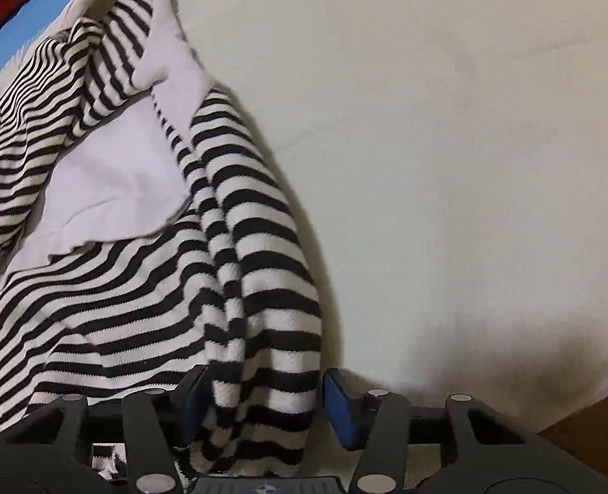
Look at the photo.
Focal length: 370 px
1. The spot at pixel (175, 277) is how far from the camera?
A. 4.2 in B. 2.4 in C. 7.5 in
C
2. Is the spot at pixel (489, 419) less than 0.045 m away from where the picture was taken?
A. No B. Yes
A
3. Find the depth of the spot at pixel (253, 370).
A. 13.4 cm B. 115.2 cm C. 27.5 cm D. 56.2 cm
A
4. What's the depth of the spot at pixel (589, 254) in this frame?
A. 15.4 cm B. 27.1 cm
A
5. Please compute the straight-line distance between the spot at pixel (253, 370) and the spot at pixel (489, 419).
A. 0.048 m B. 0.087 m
B
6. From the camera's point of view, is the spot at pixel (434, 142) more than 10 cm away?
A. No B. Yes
B
